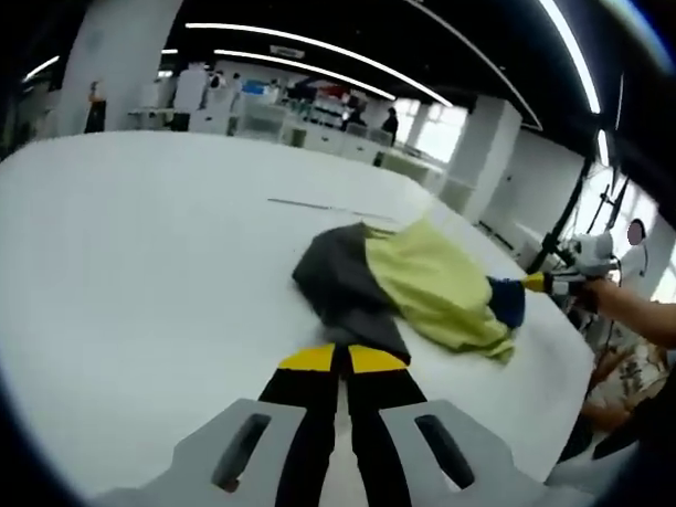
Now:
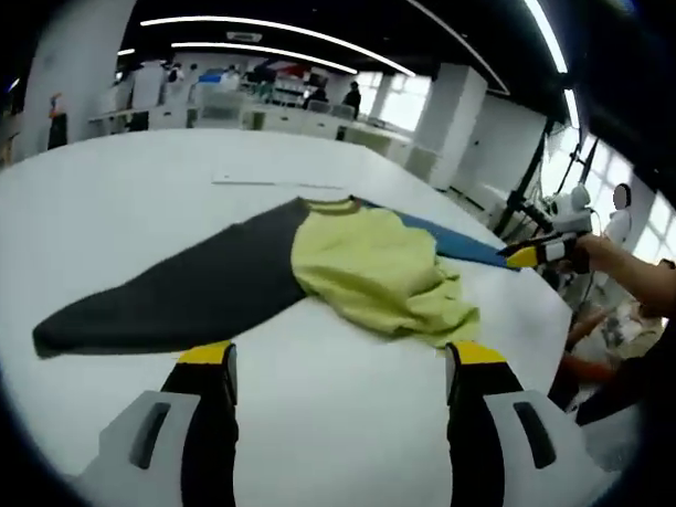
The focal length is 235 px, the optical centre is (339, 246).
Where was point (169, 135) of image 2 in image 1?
[212, 141]
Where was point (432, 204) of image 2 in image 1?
[473, 240]
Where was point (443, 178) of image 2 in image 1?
[475, 213]
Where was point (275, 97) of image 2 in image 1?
[313, 116]
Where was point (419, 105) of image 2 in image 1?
[454, 136]
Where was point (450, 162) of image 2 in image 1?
[482, 197]
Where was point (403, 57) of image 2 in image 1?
[442, 87]
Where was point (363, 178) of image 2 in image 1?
[407, 208]
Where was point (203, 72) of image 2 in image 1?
[244, 82]
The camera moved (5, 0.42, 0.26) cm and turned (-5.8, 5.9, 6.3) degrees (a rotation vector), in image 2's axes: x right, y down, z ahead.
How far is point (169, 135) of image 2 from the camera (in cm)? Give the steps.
Same point in image 1: (212, 141)
Lens distortion: too large to triangulate
Depth by eye ≈ 60.8 cm
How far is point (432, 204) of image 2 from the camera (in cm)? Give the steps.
Same point in image 1: (473, 240)
Lens distortion: too large to triangulate
Depth by eye ≈ 64.1 cm
